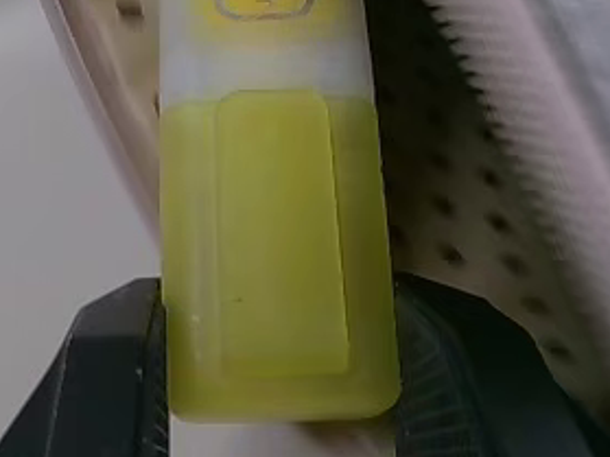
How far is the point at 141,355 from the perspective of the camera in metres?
0.075

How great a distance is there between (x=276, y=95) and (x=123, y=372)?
37mm

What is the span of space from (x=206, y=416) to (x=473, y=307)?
2.9cm

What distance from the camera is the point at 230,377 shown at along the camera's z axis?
0.087m

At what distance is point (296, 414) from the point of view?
88mm

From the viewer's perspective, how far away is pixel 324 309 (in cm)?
8.9

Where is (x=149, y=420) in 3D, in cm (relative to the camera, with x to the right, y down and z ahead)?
(-1.3, 1.6, 7.0)

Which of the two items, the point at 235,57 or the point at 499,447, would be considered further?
the point at 235,57

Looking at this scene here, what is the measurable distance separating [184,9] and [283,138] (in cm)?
2.0

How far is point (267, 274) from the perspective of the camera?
89 millimetres

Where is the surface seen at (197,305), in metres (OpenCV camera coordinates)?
(-0.011, 0.008, 0.089)

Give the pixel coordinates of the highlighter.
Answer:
[270, 141]

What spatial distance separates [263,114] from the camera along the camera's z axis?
0.094 m

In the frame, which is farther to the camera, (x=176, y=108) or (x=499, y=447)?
(x=176, y=108)

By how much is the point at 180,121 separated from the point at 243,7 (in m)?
0.015

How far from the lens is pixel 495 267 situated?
11.5 cm

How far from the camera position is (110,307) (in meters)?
0.085
